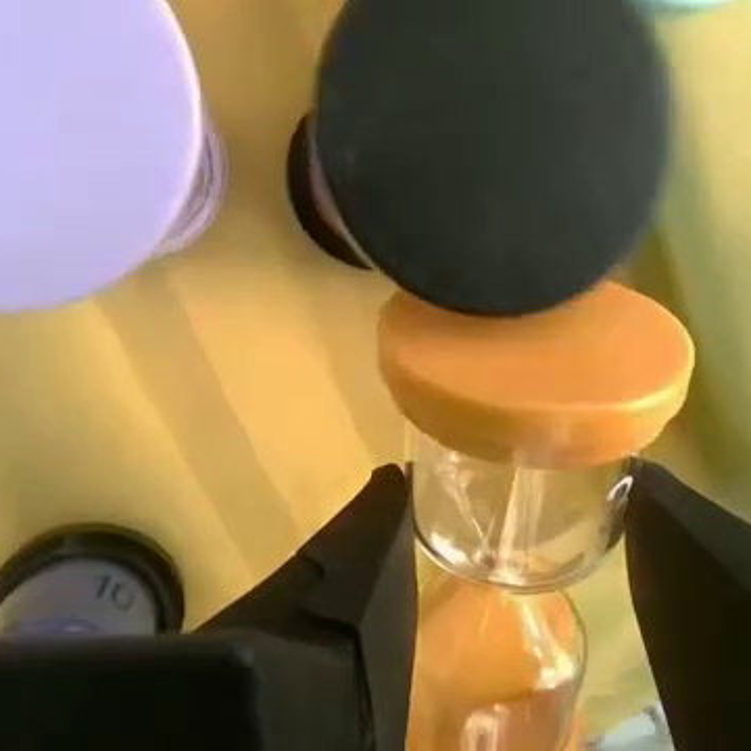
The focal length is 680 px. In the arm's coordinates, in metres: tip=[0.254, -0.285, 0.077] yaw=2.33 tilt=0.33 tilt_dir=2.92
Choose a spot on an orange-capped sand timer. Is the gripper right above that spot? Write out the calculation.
Orange-capped sand timer: at (522, 451)
Going straight down, the gripper lands at: (531, 489)
Offset right in the picture ≈ -0.013 m
Offset up in the picture ≈ 0.015 m
Picture right, in the arm's axes = (cos(yaw), sin(yaw)) = (cos(2.33), sin(2.33)) = (-0.688, 0.725)
Picture up, in the arm's axes = (-sin(yaw), cos(yaw)) = (-0.725, -0.688)
Move = offset right · picture right + offset up · picture up = -0.013 · (-0.688, 0.725) + 0.015 · (-0.725, -0.688) = (-0.002, -0.020) m
Target = tip + move = (0.254, -0.285) + (-0.002, -0.020) = (0.252, -0.305) m
Distance to move = √((-0.002)² + (-0.020)²) = 0.02010 m
Lined up (within 0.02 m)? 0.02010 ≥ 0.02, so no
